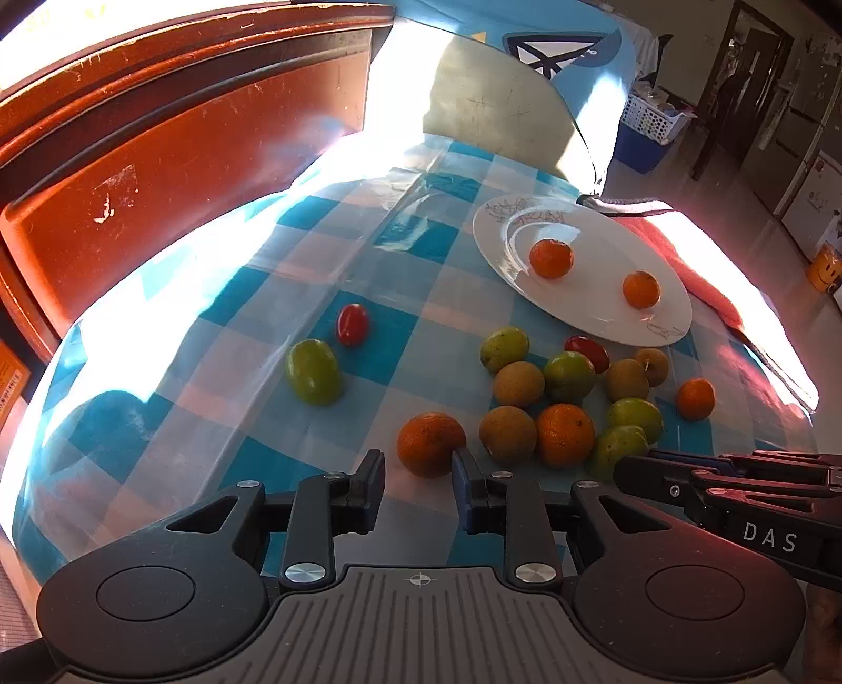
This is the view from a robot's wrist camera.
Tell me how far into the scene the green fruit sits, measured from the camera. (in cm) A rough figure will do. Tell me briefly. The green fruit is at a depth of 19 centimetres.
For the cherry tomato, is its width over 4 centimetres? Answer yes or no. no
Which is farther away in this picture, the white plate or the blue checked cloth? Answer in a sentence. Between the white plate and the blue checked cloth, the object deeper in the scene is the white plate.
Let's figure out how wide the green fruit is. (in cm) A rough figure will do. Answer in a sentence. From the image, the width of the green fruit is estimated at 3 centimetres.
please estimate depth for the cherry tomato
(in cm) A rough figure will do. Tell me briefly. The camera depth at the cherry tomato is 22 centimetres.
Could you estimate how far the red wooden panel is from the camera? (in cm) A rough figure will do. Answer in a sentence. Relative to the camera, the red wooden panel sits at a depth of 21 centimetres.
